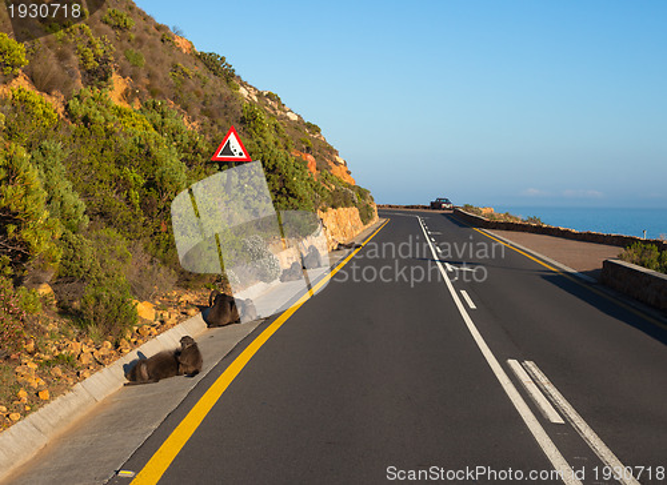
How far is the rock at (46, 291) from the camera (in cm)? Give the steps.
Opposite edges: (36, 291), (53, 291)
Actual size ≈ 23.0 cm
Apparent size = 53 - 36 = 17 px
Focal length ≈ 530 px
Distance from the camera = focal length × actual size / apparent size = 530 × 23.0 / 17 = 717.1 cm
